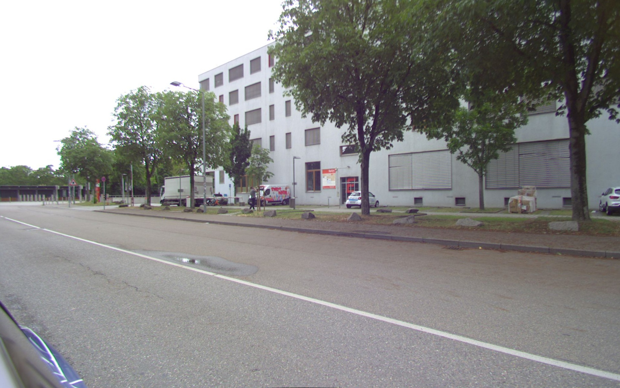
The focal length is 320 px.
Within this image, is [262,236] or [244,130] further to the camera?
[244,130]

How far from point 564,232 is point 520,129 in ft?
60.6

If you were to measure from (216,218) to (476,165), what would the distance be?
1854cm

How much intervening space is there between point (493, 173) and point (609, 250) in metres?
20.8

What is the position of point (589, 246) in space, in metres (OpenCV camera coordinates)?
(6.56, 1.20, 7.42)

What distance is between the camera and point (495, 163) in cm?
2560

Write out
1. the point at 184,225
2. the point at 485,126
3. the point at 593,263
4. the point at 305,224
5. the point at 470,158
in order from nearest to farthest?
the point at 593,263 → the point at 305,224 → the point at 184,225 → the point at 485,126 → the point at 470,158

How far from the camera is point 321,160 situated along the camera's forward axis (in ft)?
120

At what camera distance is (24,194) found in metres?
69.1

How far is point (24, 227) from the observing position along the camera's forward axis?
17.4 m

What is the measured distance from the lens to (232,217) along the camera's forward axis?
1931 cm

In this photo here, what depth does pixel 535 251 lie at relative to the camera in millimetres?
7725

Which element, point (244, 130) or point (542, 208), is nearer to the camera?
point (542, 208)

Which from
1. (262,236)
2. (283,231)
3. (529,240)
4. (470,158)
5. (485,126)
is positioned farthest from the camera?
(470,158)

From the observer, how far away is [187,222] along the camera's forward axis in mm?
18218

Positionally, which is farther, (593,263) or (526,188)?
(526,188)

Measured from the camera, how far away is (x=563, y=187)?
22854mm

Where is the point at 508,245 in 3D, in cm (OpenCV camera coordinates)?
(514, 129, 813)

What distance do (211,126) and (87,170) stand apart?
24.8 meters

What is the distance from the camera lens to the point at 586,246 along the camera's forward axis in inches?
295

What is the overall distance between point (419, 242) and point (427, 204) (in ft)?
68.7

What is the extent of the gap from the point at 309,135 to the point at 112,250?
99.8 ft

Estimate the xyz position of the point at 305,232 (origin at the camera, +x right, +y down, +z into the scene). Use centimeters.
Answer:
(3, 148, 1244)
